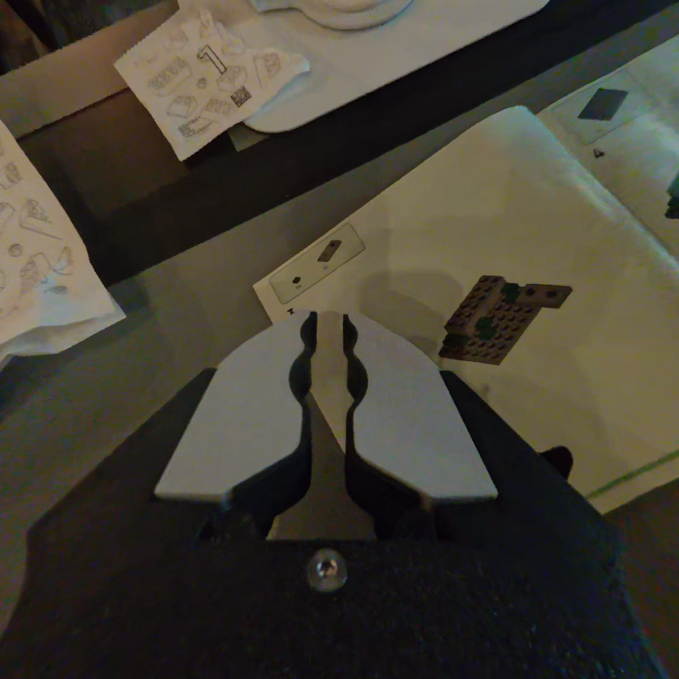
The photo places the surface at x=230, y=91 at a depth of 215 millimetres.
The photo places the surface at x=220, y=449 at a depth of 71 millimetres.
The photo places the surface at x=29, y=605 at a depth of 48 millimetres.
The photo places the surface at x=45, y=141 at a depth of 226 millimetres.
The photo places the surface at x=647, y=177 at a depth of 184 millimetres.
